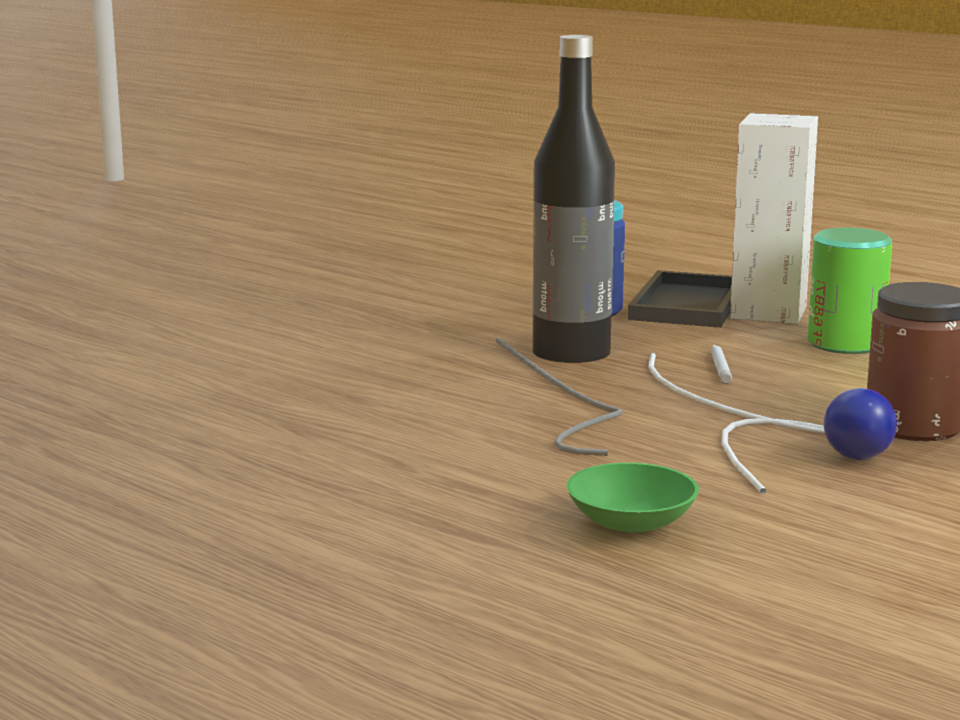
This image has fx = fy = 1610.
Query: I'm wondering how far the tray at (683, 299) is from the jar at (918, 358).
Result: Roughly 0.46 m.
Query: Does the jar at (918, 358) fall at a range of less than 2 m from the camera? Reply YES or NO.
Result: YES.
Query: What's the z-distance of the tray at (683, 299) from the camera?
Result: Roughly 1.73 m.
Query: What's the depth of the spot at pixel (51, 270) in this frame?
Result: Roughly 1.87 m.
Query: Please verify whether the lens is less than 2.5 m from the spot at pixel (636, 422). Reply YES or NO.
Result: YES.
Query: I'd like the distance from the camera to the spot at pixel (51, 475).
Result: Roughly 1.25 m.
